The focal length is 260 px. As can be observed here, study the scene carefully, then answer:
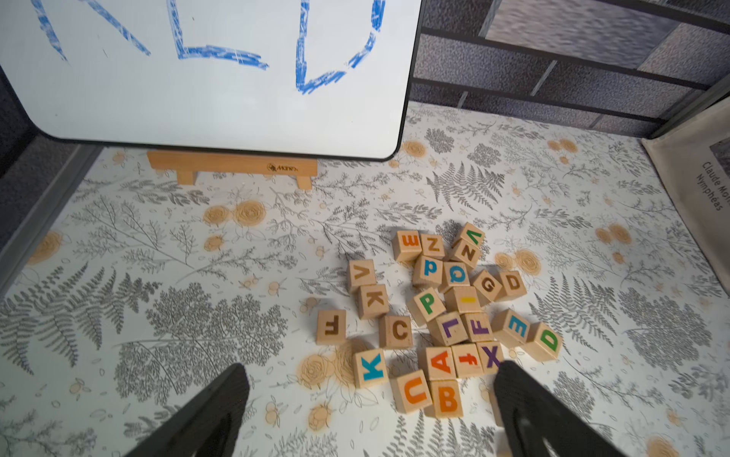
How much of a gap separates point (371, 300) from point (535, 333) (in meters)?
0.20

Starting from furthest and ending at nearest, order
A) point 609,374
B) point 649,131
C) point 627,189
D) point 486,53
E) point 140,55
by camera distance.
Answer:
point 649,131
point 627,189
point 486,53
point 609,374
point 140,55

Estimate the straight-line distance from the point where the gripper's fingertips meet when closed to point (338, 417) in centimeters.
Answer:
20.8

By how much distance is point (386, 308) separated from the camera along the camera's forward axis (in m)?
0.29

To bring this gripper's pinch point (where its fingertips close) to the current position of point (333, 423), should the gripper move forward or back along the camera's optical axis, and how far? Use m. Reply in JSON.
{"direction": "forward", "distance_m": 0.159}

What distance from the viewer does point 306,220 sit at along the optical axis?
1.174 feet

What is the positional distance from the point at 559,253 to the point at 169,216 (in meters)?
0.57

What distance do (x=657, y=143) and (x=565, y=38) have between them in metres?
0.35

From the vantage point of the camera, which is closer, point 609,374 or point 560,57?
point 609,374

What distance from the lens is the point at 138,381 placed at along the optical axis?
0.24m

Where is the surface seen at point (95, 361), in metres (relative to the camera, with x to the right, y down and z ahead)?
(-0.262, 0.121, 0.246)

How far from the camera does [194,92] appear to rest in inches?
11.26

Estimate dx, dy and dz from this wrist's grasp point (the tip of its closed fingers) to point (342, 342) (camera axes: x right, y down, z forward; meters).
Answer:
(-0.027, 0.062, 0.171)

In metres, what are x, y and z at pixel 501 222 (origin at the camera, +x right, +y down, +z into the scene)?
(0.217, -0.006, 0.418)

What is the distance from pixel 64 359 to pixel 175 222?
0.15m

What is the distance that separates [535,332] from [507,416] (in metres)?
0.28

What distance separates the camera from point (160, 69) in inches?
10.64

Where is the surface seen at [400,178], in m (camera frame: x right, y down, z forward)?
(0.054, -0.076, 0.426)

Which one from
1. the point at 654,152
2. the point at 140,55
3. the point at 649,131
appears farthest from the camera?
the point at 649,131

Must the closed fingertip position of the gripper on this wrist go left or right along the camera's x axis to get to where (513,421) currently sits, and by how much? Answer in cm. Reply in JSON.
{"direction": "right", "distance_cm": 4.6}

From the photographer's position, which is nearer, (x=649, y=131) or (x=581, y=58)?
(x=581, y=58)

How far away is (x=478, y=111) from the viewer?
57.2 centimetres

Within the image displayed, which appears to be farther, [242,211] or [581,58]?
[581,58]

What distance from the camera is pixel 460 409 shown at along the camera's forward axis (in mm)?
252

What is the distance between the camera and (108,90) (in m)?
0.27

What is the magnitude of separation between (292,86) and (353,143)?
9.6 cm

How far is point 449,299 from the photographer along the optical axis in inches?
12.61
